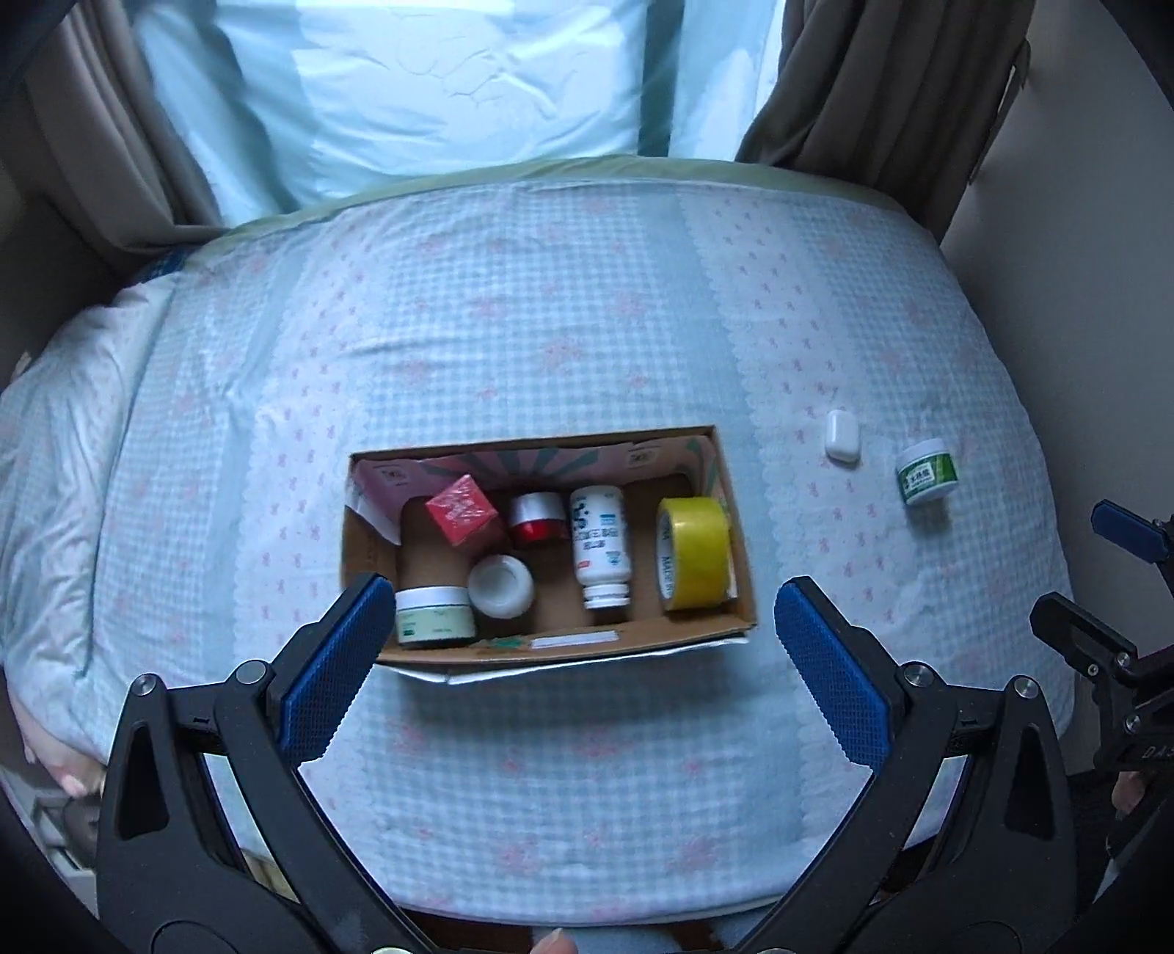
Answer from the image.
Input: Scanning this image left to right, as in English, would you reach the cardboard box @ 393,538 before or after the centre?
Output: before
Input: If the robot shifts sideways to the camera's right, does it go toward or away from the cardboard box @ 393,538?
Output: away from
